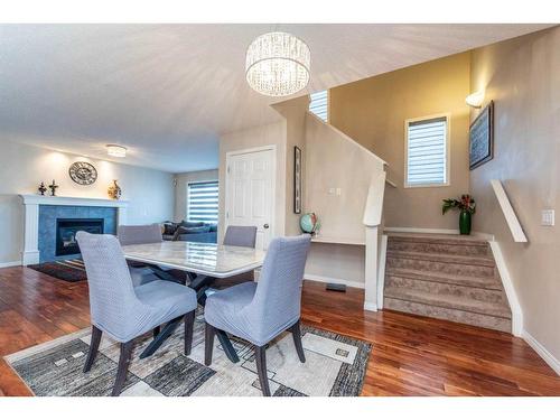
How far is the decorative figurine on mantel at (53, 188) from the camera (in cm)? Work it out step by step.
Edge pixels: (55, 181), (50, 195)
Physical size ≈ 30.8 cm
Apparent size = √((55 − 50)² + (195 − 181)²) = 15 px
Focal length ≈ 240 px
Distance from the camera = focal length × physical size ÷ apparent size = 240 × 30.8 ÷ 15 = 492.8 cm
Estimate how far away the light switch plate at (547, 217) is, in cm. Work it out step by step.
Edge pixels: (548, 209), (548, 226)
Physical size ≈ 12.5 cm
Apparent size = 226 − 209 = 17 px
Distance from the camera = focal length × physical size ÷ apparent size = 240 × 12.5 ÷ 17 = 176.5 cm
